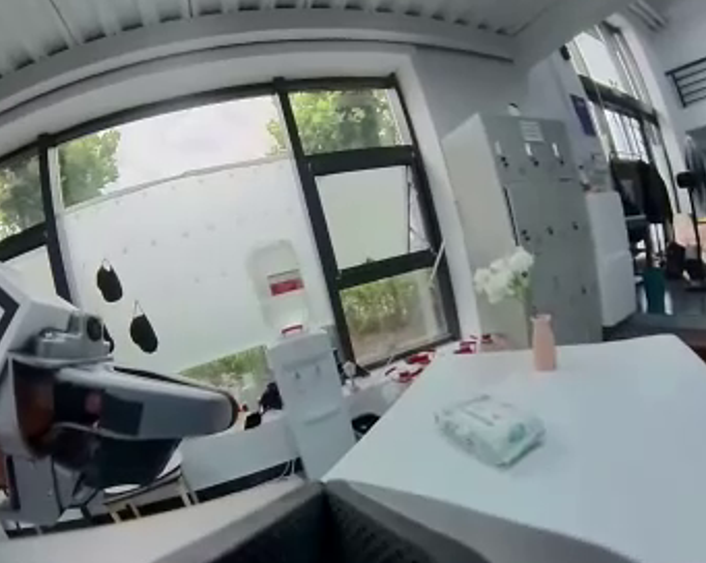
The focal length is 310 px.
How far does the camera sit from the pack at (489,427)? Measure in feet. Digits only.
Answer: 1.5
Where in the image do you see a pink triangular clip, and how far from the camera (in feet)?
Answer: no pink triangular clip in this image
